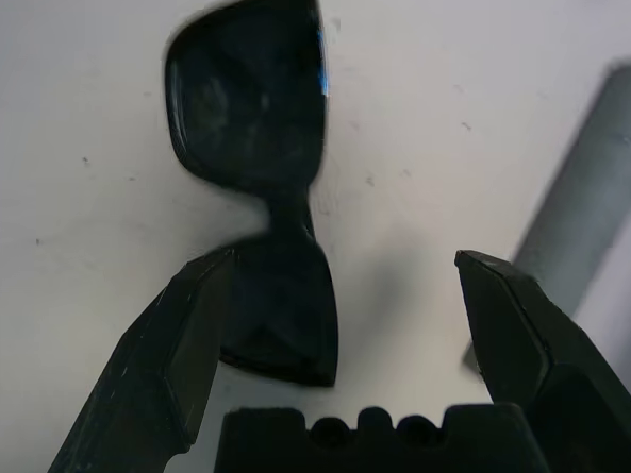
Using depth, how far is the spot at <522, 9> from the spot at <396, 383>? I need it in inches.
About 6.5 inches.
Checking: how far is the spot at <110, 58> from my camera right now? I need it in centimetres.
It's about 12.3 centimetres away.
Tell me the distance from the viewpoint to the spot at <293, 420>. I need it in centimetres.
Approximately 6.1 centimetres.
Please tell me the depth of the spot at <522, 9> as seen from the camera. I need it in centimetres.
That's 15.9 centimetres.
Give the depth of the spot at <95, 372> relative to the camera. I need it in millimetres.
The spot at <95, 372> sits about 151 millimetres away.
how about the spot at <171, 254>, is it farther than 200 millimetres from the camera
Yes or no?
No.
